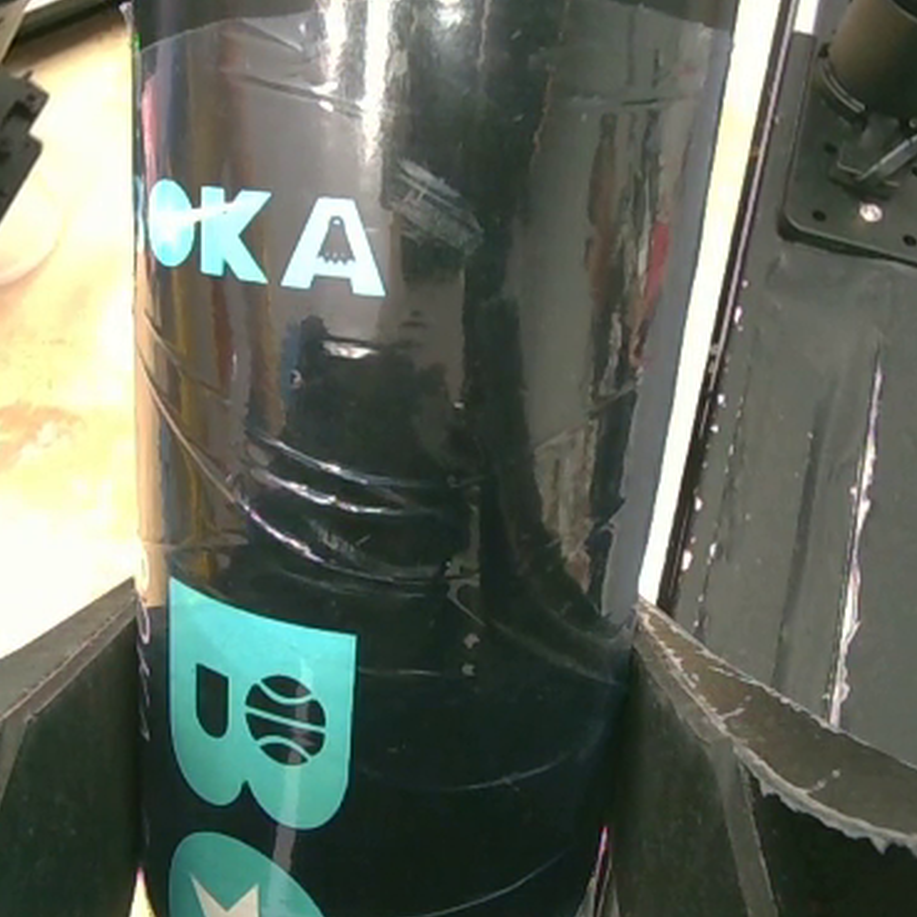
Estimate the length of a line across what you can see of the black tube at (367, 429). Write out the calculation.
True size ≈ 5.3 cm
Endpoints: (140, 429), (664, 429)
Size in pixels = 664 − 140 = 524 px
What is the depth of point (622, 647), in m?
0.106
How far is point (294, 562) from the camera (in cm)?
8.9
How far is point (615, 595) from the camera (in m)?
0.101
